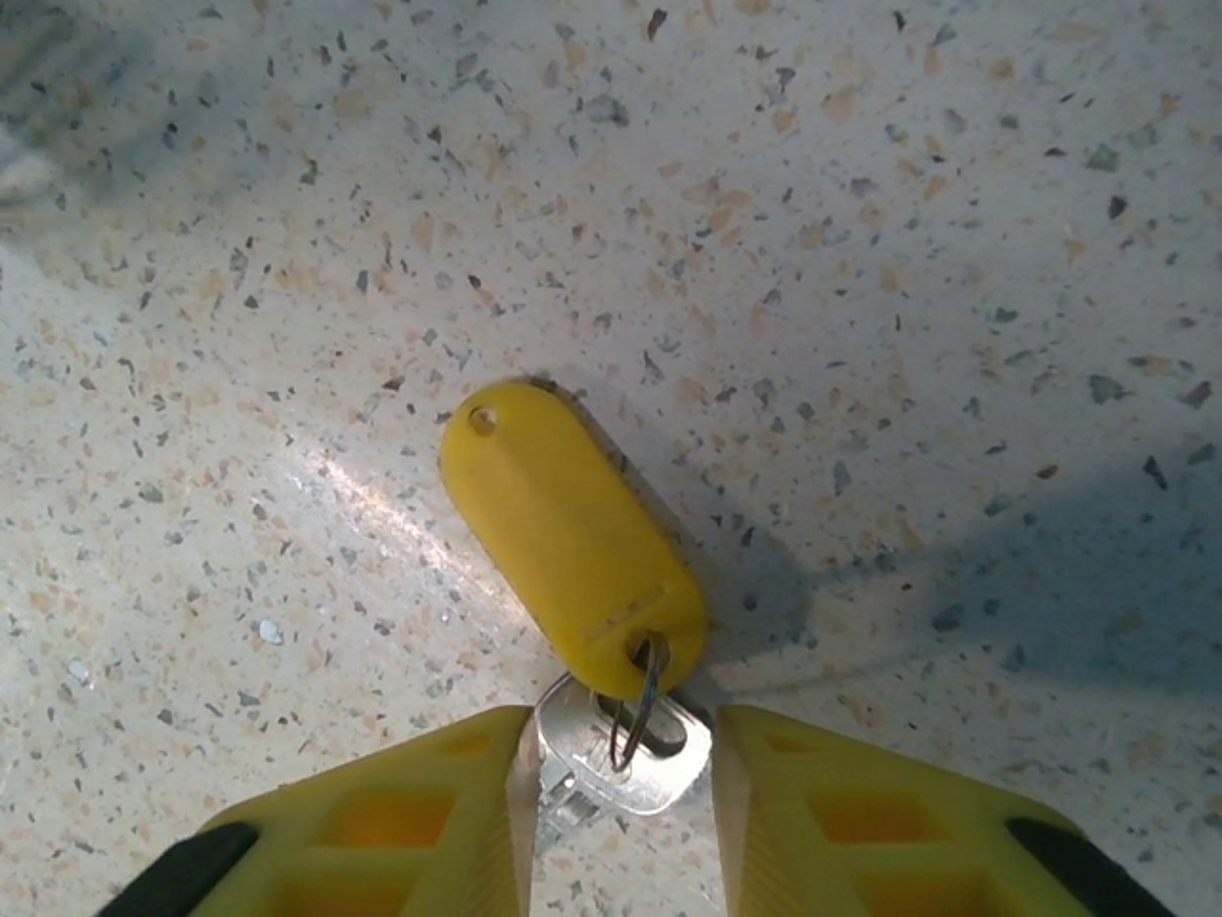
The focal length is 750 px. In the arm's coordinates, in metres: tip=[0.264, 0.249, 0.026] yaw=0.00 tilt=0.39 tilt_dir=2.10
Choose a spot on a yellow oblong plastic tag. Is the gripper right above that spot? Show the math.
Yellow oblong plastic tag: at (564, 537)
Where the gripper would land: (636, 714)
Gap right in the image: about -0.010 m
Gap up in the image: about 0.024 m
Image right, in the arm's axes = (cos(yaw), sin(yaw)) = (cos(0.00), sin(0.00)) = (1.000, 0.000)
Image up, in the arm's axes = (-sin(yaw), cos(yaw)) = (0.000, 1.000)
Move = gap right * image right + gap up * image up = -0.010 * (1.000, 0.000) + 0.024 * (0.000, 1.000) = (-0.010, 0.024) m
Target = tip + move = (0.264, 0.249) + (-0.010, 0.024) = (0.254, 0.273) m
Length of the move = sqrt((-0.010)^2 + 0.024^2) = 0.026 m
Lined up (within 0.02 m)? 0.026 >= 0.02, so no
